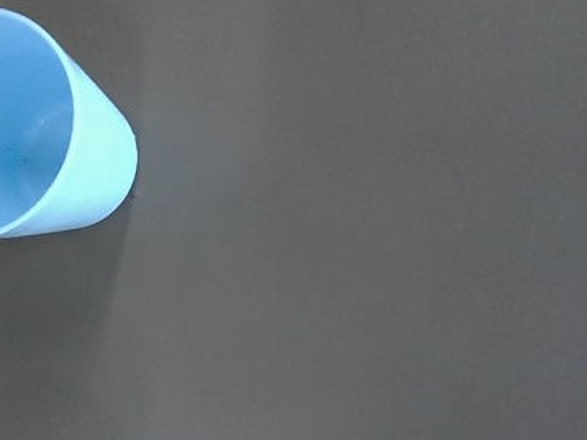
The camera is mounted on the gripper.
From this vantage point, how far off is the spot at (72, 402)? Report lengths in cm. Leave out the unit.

30.1

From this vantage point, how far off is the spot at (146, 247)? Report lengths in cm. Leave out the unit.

30.2

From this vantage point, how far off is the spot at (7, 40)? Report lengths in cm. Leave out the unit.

25.3

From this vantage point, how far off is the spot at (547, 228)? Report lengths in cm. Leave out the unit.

27.9

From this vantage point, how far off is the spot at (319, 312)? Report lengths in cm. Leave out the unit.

28.9

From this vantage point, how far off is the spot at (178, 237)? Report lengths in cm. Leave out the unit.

30.0

